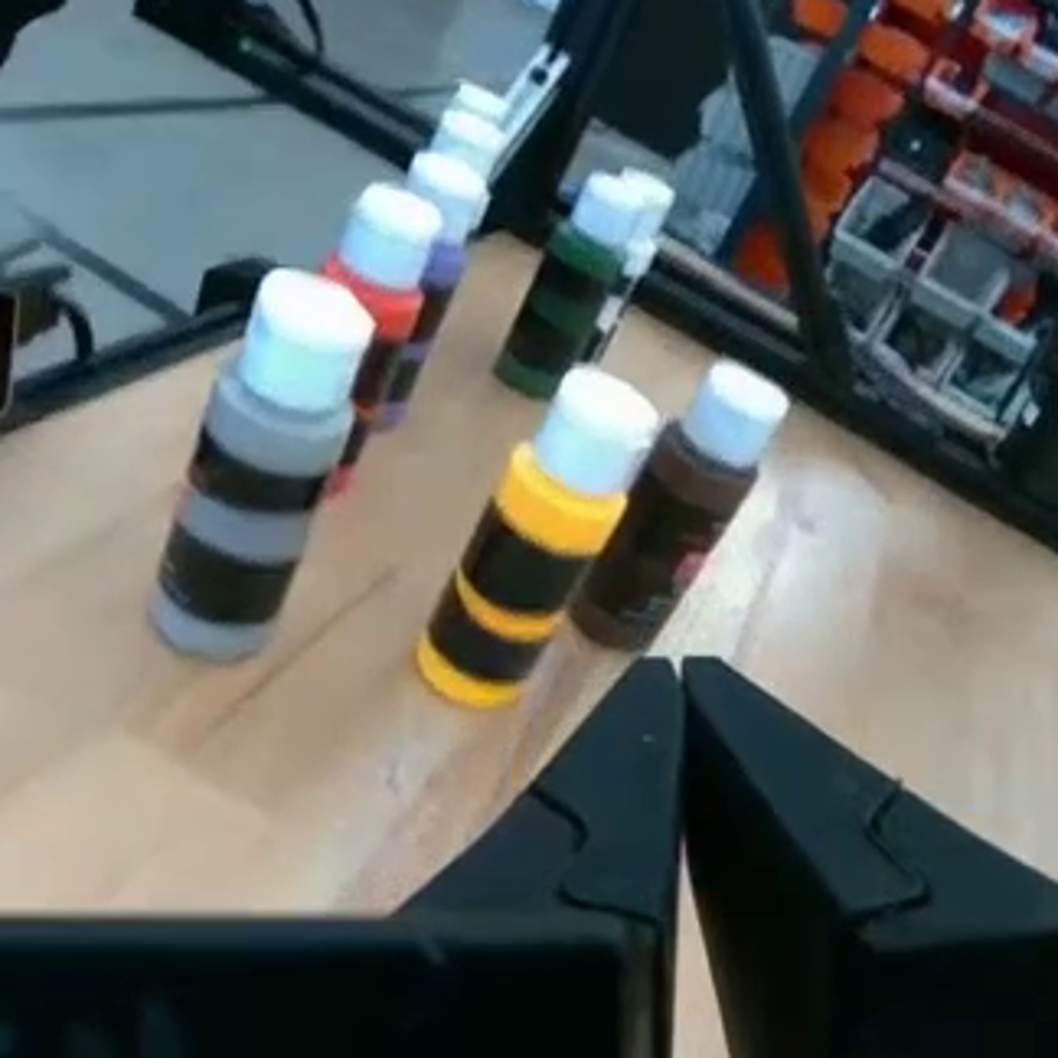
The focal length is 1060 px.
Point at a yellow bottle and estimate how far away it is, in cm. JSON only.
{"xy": [560, 494], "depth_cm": 27.0}
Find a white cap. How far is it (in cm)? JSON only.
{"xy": [599, 429], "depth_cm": 26.1}
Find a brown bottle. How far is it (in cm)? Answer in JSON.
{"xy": [700, 475], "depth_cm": 31.9}
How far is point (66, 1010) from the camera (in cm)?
3.6
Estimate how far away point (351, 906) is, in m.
0.237
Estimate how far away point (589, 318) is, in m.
0.466
